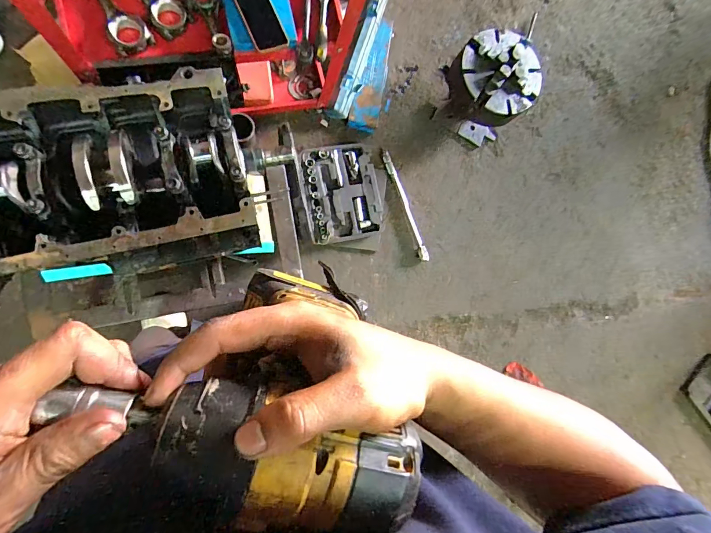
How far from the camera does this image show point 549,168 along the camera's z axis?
154.6cm

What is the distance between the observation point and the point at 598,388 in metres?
1.57

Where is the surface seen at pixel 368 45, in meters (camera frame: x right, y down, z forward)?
(0.044, -0.757, 1.305)

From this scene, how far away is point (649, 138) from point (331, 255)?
4.868 ft

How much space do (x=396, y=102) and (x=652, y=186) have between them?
1.18 meters

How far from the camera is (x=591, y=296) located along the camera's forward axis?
1.59 metres

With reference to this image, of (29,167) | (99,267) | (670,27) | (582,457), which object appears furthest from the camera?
(670,27)

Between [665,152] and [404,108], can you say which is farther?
[665,152]

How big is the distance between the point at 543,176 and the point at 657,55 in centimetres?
78.8

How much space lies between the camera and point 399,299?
139.1 cm

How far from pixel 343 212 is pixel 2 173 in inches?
34.81

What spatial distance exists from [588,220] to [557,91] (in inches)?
21.96

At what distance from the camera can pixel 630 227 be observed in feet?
5.25

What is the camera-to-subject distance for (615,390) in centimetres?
160.2

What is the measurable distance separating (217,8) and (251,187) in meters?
0.43

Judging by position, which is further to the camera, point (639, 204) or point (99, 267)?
point (639, 204)

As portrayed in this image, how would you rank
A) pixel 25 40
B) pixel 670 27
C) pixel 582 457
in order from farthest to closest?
pixel 670 27
pixel 25 40
pixel 582 457

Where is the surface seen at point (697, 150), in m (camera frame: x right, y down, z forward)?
(1.535, -0.518, 1.709)

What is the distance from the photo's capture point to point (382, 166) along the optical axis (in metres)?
1.39

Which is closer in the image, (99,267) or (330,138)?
(99,267)

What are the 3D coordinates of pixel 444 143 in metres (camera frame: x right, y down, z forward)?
(0.343, -0.471, 1.465)

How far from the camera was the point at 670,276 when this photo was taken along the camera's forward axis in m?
1.64

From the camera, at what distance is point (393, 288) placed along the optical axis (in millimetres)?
1396
